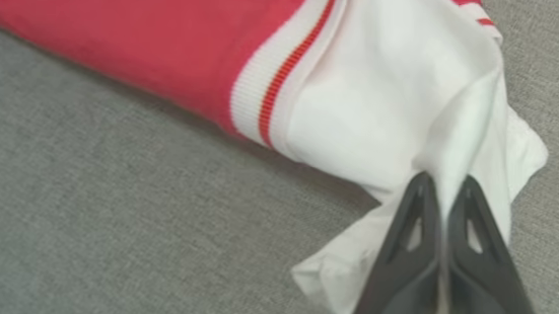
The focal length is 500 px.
The distance from the camera to the point at (94, 199) is 213 mm.
The distance from the camera to the point at (19, 43) is 249 mm.
The distance from the camera to the point at (231, 147) is 202 mm.
The distance from the camera to the point at (43, 103) is 234 mm.
